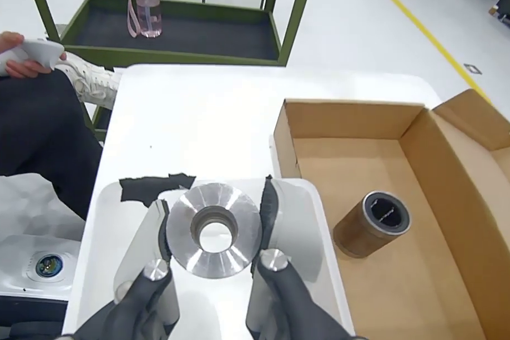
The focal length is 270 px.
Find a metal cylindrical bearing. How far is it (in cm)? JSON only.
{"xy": [362, 229], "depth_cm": 26.8}
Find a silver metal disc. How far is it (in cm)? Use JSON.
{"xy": [244, 223], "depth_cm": 11.3}
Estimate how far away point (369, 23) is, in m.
1.847
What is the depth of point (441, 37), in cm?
185.3
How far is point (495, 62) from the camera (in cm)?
176.1
